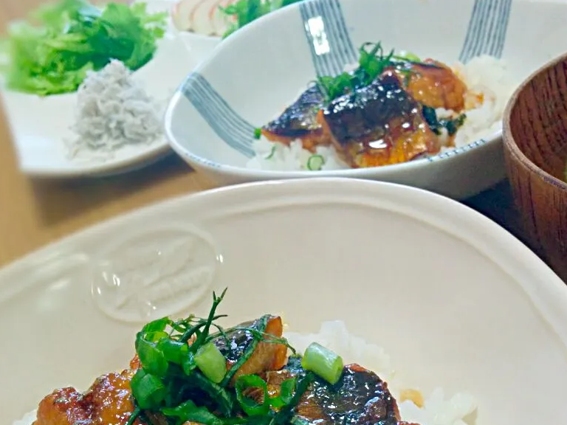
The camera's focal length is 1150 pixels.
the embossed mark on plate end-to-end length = 0.047 m.
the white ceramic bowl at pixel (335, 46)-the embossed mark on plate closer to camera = The embossed mark on plate.
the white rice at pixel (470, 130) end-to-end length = 0.117 m.
